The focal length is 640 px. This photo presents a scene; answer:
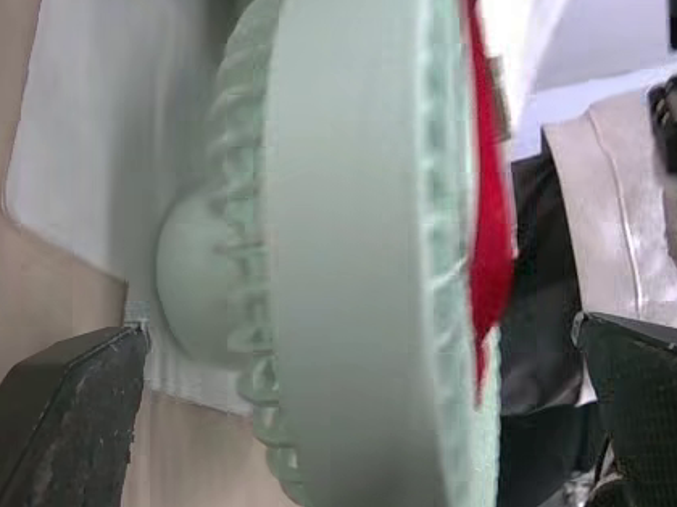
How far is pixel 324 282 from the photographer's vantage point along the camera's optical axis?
0.262 ft

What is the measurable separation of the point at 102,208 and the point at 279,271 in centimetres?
6.7

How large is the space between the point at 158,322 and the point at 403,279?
0.086 metres

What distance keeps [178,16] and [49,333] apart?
0.322ft

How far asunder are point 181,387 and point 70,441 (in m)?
0.085

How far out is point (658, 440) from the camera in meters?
0.077

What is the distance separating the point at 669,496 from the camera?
0.245 feet

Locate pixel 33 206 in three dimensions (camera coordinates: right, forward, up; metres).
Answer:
(-0.056, 0.116, 0.008)

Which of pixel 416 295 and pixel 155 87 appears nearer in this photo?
pixel 416 295

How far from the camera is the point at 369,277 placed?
78 mm

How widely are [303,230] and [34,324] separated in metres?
0.060

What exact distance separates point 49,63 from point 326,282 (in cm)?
8.2

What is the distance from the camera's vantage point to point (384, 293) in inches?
3.08

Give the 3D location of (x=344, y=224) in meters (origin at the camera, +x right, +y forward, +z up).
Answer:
(0.001, 0.079, 0.003)

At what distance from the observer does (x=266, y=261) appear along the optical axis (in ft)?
0.276

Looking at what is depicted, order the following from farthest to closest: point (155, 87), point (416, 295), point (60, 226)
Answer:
point (155, 87) → point (60, 226) → point (416, 295)

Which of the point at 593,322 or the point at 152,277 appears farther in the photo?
the point at 152,277

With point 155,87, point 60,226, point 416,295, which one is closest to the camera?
point 416,295

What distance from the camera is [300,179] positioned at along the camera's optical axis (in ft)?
0.268

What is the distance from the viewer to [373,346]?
79 mm

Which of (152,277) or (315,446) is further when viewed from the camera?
(152,277)

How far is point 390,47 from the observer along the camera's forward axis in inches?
3.34

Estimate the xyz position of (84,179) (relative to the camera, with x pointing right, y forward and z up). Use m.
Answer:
(-0.052, 0.130, 0.015)
